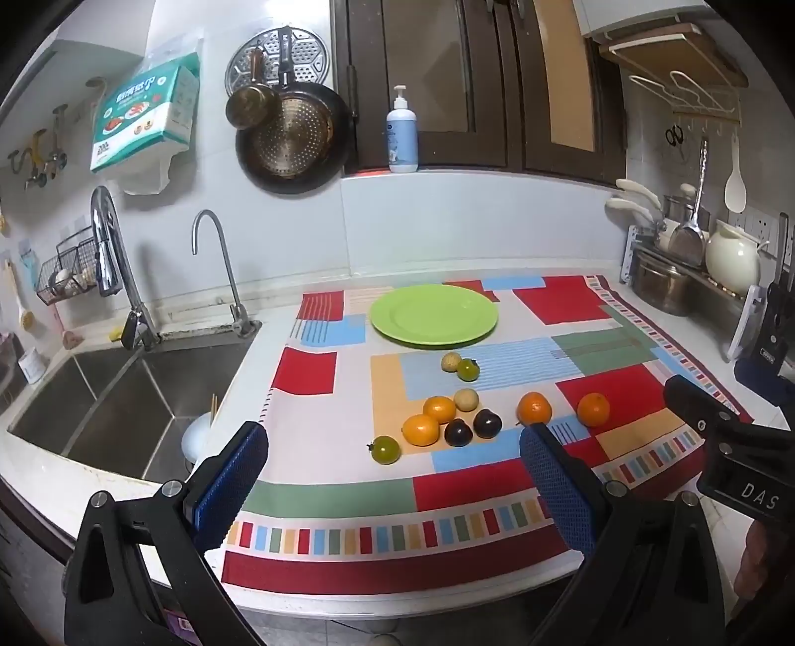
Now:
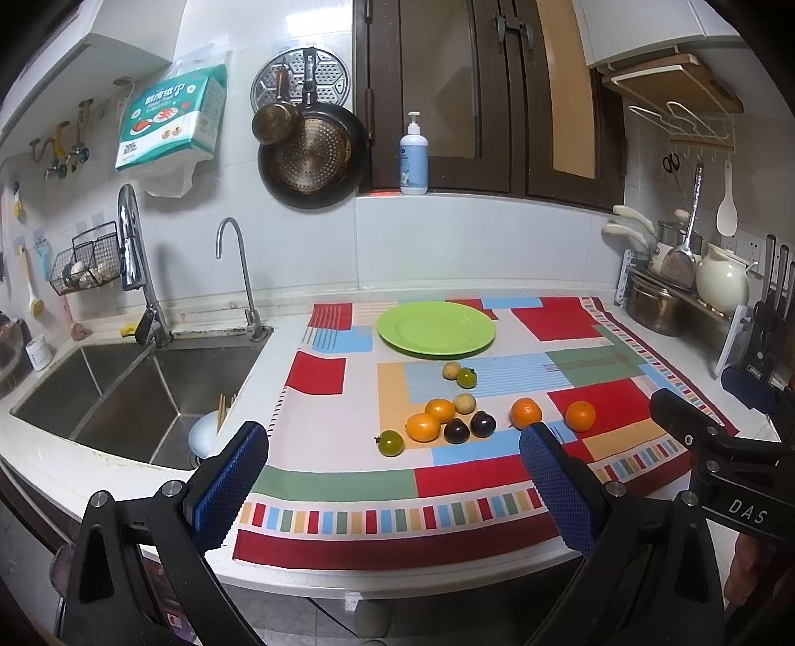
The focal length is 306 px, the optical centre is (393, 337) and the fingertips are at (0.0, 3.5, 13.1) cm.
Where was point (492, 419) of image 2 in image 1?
[497, 418]
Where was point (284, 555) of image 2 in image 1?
[273, 578]
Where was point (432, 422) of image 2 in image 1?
[431, 423]
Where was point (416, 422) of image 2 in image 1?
[413, 425]
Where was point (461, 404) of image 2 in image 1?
[462, 401]
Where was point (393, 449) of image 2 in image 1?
[388, 456]
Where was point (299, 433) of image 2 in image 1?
[288, 440]
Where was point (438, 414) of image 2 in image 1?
[438, 414]
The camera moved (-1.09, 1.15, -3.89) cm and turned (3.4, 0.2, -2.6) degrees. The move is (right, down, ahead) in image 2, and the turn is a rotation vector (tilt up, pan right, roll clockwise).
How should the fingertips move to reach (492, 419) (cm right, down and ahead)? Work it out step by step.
Same point in image 1: (497, 418)
Lens distortion: small
Corrected for the turn = (497, 418) rotated by (-3.4, -0.2, 2.6) degrees = (493, 442)
Shift in y = 442 − 419 = 23 px
Pixels from centre = 442 − 337 = 105 px
Depth = (focal length × move down − pixels from centre × move ahead) / shift = (306 × 1.15 − 105 × (-3.89)) / 23 = (351.9 − (-408.45)) / 23 = 760.35 / 23 = 33.1 cm
Right of the camera ≈ 11.4 cm
Down from the camera ≈ 9.5 cm
From the fingertips = (right, down, depth) − fingertips = (11.4, 9.5, 33.1) − (0.0, 3.5, 13.1) = (11.4, 6.0, 20.0) cm
Between the fingers? no
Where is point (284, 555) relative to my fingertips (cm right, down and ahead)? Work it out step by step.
Same point in image 1: (273, 578)
Lens distortion: too large to triangulate
Depth ≈ 20.2 cm
Right of the camera ≈ -9.5 cm
Down from the camera ≈ 18.9 cm
From the fingertips = (right, down, depth) − fingertips = (-9.5, 18.9, 20.2) − (0.0, 3.5, 13.1) = (-9.5, 15.4, 7.1) cm
Between the fingers? no
